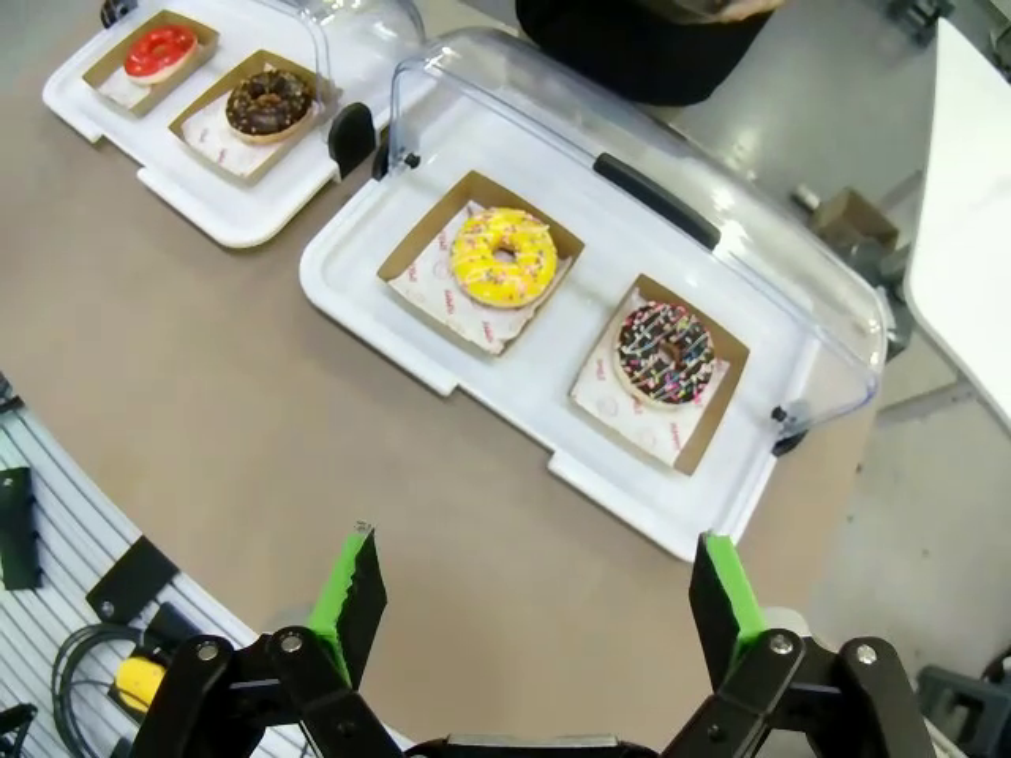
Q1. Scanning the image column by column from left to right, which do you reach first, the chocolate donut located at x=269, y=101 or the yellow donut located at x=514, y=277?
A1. the chocolate donut

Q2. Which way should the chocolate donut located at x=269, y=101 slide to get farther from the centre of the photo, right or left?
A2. left

